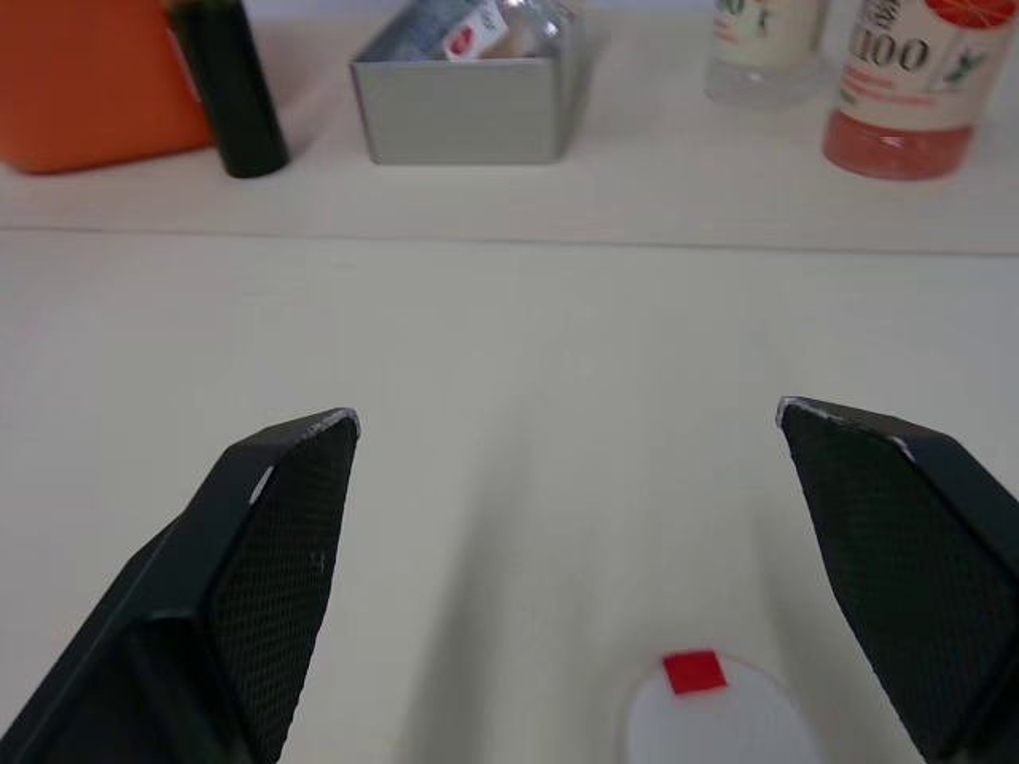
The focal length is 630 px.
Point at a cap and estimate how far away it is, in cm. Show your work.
Location: (715, 718)
Edge pixels: (631, 706), (798, 706)
Size in the image = 798 - 631 = 167 px
True size: about 3.2 cm
Depth = focal length * true size / size in the image = 630 * 3.2 / 167 = 12.1 cm
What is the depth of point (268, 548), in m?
0.067
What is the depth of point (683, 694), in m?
0.125
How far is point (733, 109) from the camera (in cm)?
36.2
